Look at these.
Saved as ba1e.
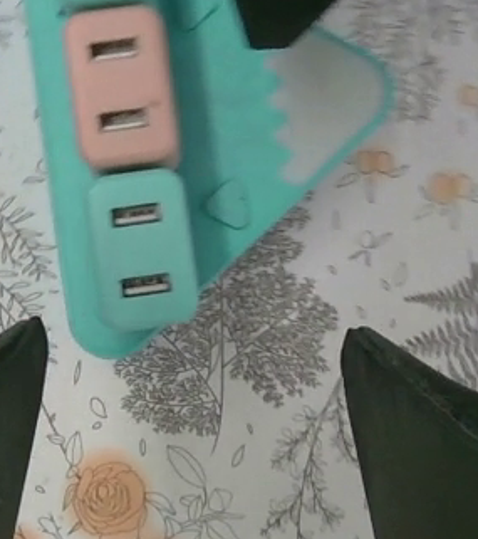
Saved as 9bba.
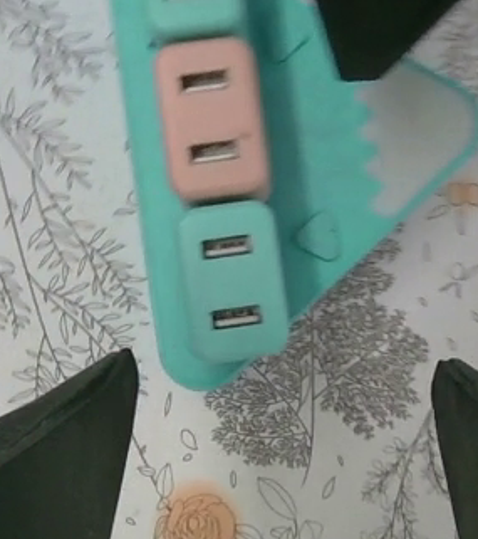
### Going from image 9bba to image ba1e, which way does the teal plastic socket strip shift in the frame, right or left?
Left.

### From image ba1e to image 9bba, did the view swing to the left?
Yes.

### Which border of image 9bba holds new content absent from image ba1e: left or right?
Left.

